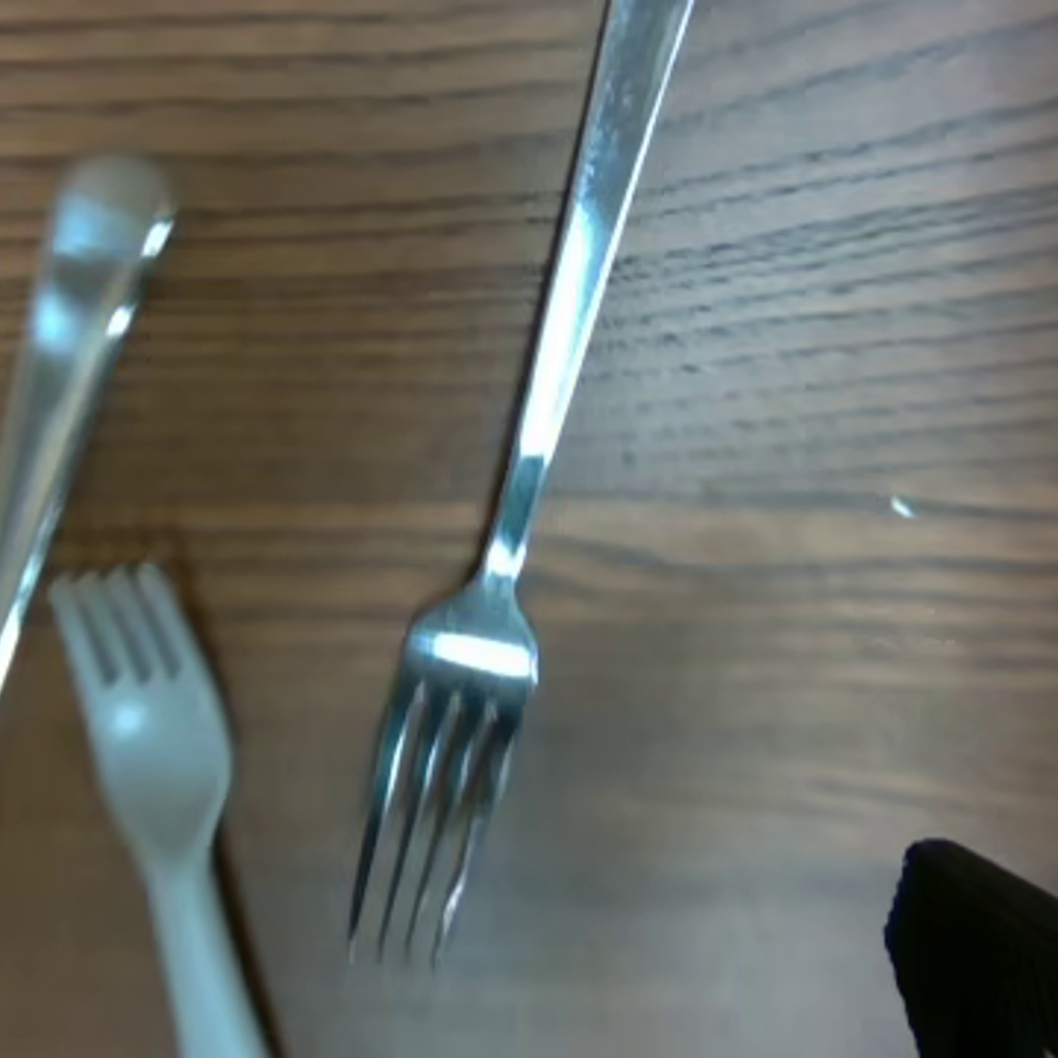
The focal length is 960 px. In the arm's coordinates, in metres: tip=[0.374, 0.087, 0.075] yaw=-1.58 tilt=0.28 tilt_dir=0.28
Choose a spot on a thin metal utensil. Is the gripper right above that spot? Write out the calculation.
Thin metal utensil: pixel (471, 650)
Where the gripper would land: (463, 637)
Error right in the image ≈ 0.001 m
Error up in the image ≈ -0.003 m
Image right, in the arm's axes = (cos(yaw), sin(yaw)) = (cos(-1.58), sin(-1.58)) = (-0.009, -1.000)
Image up, in the arm's axes = (-sin(yaw), cos(yaw)) = (1.000, -0.009)
Move = error right · image right + error up · image up = 0.001 · (-0.009, -1.000) + (-0.003) · (1.000, -0.009) = (-0.003, -0.001) m
Target = tip + move = (0.374, 0.087) + (-0.003, -0.001) = (0.371, 0.086) m
Length of the move = √((-0.003)² + (-0.001)²) = 0.003 m
Lined up (within 0.02 m)? 0.003 < 0.02, so yes
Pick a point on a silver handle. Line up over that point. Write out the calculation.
Silver handle: pixel (601, 180)
Where the gripper would land: (463, 637)
Error right in the image ≈ 0.021 m
Error up in the image ≈ 0.079 m
Image right, in the arm's axes = (cos(yaw), sin(yaw)) = (cos(-1.58), sin(-1.58)) = (-0.009, -1.000)
Image up, in the arm's axes = (-sin(yaw), cos(yaw)) = (1.000, -0.009)
Move = error right · image right + error up · image up = 0.021 · (-0.009, -1.000) + 0.079 · (1.000, -0.009) = (0.079, -0.022) m
Target = tip + move = (0.374, 0.087) + (0.079, -0.022) = (0.453, 0.065) m
Length of the move = √(0.079² + (-0.022)²) = 0.082 m
Lined up before moving (within 0.02 m)? 0.082 ≥ 0.02, so no
